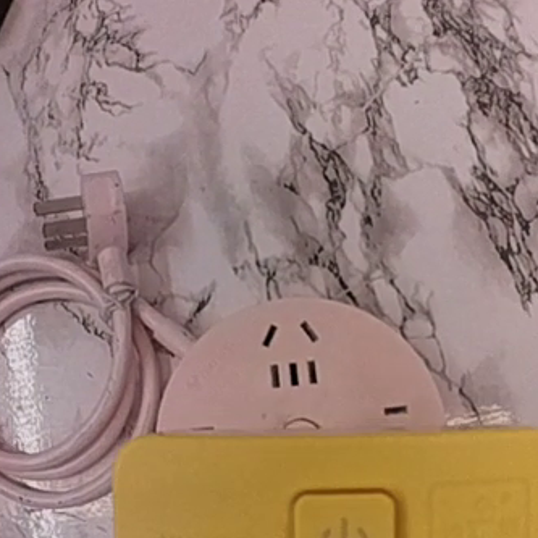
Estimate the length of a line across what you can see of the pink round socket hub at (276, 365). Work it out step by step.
Actual size ≈ 8.5 cm
Edge pixels: (178, 366), (423, 364)
Size in the image = √((423 − 178)² + (366 − 364)²) = 245 px
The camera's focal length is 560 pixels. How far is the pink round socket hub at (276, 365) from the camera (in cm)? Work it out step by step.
Depth = focal length × actual size / size in the image = 560 × 8.5 / 245 = 19.4 cm
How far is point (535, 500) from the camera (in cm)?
6.4
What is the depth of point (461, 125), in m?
0.249
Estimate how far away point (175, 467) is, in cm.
6.6
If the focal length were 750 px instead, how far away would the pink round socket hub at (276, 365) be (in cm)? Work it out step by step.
Depth = focal length × actual size / size in the image = 750 × 8.5 / 245 = 26.0 cm
